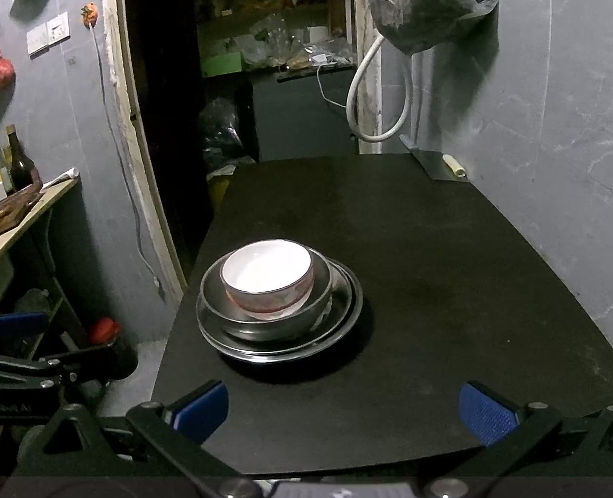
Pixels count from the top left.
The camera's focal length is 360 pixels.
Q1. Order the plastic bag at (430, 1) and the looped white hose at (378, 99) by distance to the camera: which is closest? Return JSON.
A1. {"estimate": "plastic bag"}

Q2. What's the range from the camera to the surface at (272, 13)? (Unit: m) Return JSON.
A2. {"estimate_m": 1.873}

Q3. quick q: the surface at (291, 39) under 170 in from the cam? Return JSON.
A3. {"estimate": true}

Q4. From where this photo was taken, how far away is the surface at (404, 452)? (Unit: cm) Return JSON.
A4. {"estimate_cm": 23.4}

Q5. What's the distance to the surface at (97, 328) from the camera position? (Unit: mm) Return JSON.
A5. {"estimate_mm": 1202}

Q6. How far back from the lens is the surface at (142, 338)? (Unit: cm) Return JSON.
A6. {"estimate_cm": 141.6}

